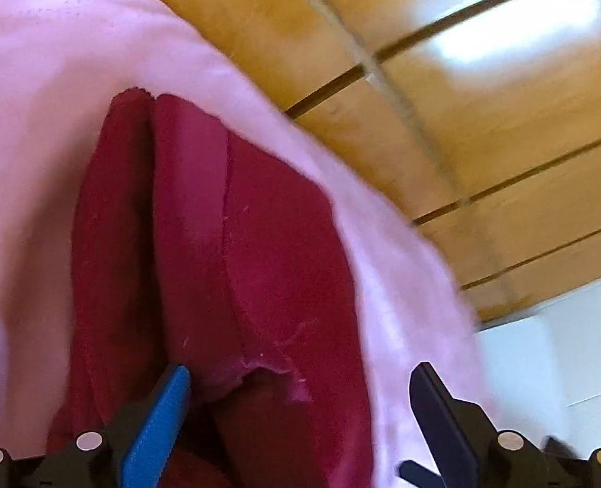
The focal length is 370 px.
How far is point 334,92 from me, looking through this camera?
20.3 inches.
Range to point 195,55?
13.8 inches.
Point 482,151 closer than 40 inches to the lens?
Yes.
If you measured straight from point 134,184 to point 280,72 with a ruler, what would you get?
14.8 inches.
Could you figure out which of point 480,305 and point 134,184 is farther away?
Point 480,305.
